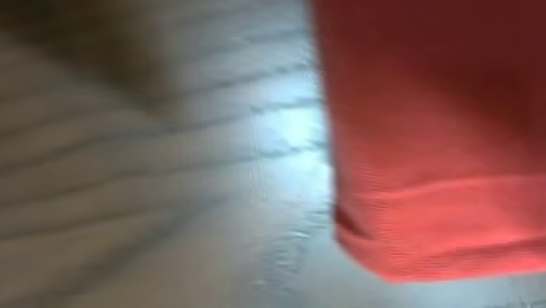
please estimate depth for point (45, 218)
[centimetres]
about 14.9 centimeters

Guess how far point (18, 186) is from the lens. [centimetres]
about 14.4 centimeters

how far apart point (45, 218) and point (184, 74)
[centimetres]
about 5.8 centimeters

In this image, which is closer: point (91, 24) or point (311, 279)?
point (91, 24)

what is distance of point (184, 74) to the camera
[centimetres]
about 12.6 centimeters

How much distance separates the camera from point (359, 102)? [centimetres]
about 12.5 centimeters

